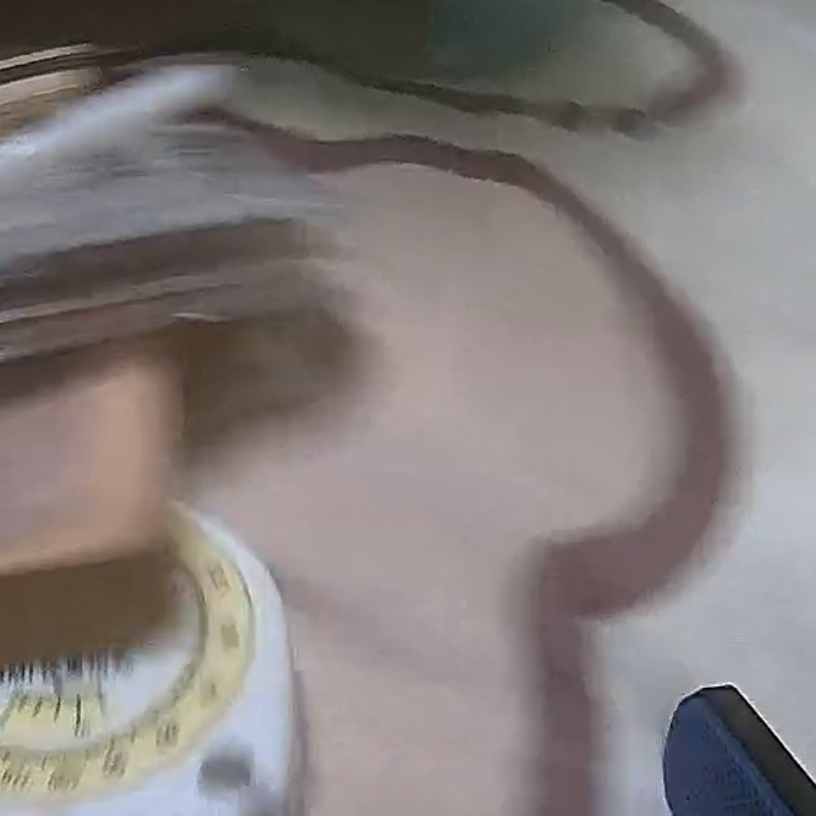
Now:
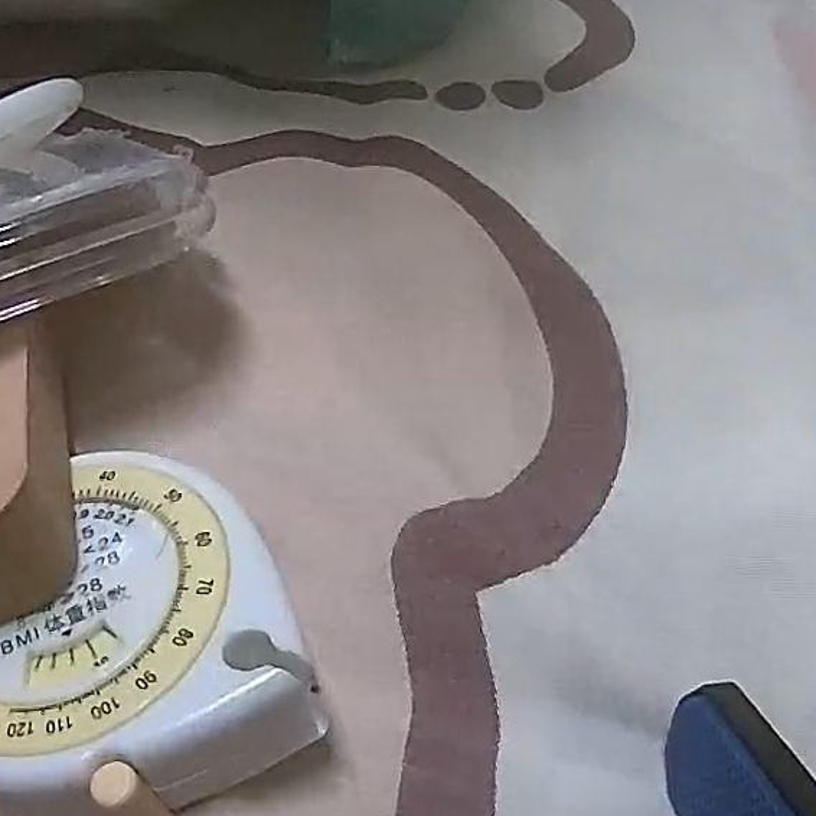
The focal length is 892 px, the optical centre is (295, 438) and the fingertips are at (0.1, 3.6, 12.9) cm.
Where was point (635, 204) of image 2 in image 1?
[742, 244]
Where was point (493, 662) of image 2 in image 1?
[598, 688]
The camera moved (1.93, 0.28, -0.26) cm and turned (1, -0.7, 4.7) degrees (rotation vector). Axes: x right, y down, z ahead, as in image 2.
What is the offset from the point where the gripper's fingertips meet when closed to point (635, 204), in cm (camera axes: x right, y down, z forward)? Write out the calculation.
Match in image 1: (742, 244)
Lens distortion: too large to triangulate
Depth by eye ≈ 15.1 cm
Right of the camera ≈ 6.2 cm
Down from the camera ≈ -4.3 cm
Offset = (right, down, depth) − fingertips = (6.2, -4.3, 15.1) − (0.1, 3.6, 12.9) = (6.1, -7.9, 2.2) cm
Between the fingers? no
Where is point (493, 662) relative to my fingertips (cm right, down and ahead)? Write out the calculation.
Match in image 1: (598, 688)
Lens distortion: too large to triangulate
Depth by eye ≈ 10.5 cm
Right of the camera = (x − centre x) × depth ÷ focal length = (493 − 295) × 10.5 ÷ 892 = 2.3 cm
Down from the camera = (y − centre y) × depth ÷ focal length = (662 − 438) × 10.5 ÷ 892 = 2.6 cm
Offset = (right, down, depth) − fingertips = (2.3, 2.6, 10.5) − (0.1, 3.6, 12.9) = (2.2, -1.0, -2.4) cm
Between the fingers? maybe
